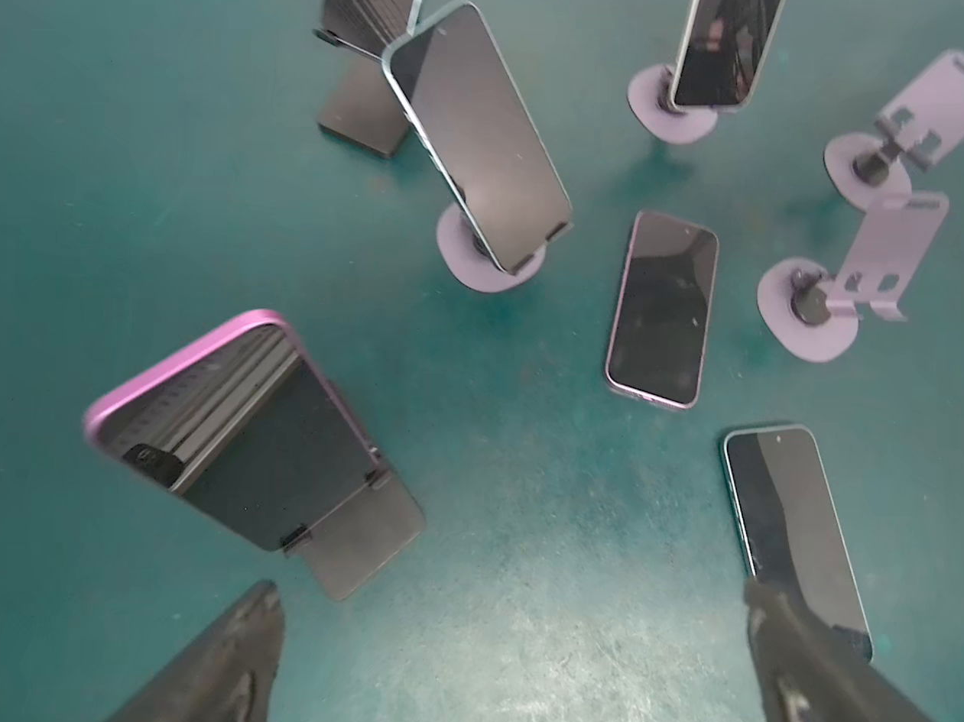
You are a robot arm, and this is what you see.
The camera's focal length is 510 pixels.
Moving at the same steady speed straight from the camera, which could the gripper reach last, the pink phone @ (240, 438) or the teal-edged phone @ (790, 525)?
The teal-edged phone
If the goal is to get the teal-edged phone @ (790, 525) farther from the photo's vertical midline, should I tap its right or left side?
Left
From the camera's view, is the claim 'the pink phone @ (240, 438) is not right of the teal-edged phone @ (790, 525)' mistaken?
No
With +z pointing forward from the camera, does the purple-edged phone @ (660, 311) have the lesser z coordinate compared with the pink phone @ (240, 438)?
No
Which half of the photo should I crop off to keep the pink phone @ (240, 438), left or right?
Right
